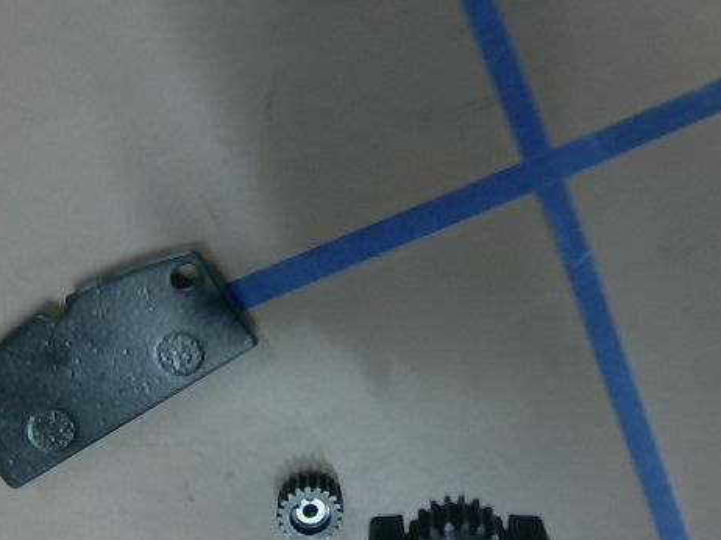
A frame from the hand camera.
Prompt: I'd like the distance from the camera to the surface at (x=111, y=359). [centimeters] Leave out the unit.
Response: 21.1

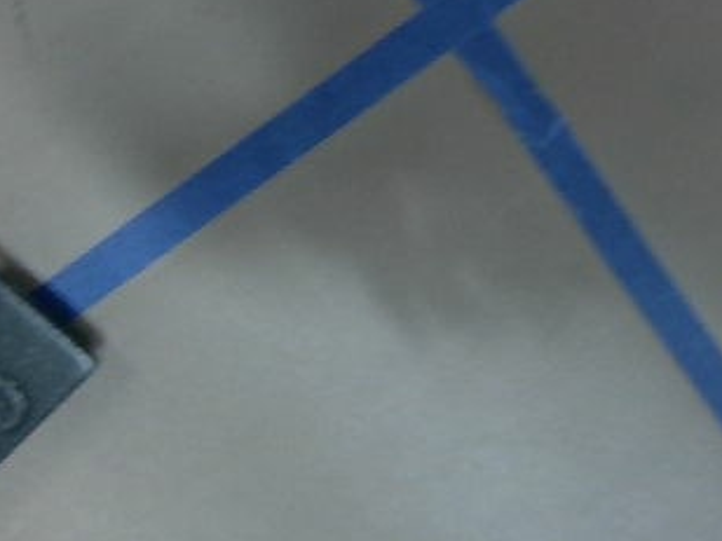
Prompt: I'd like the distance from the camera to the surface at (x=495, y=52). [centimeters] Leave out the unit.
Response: 21.7

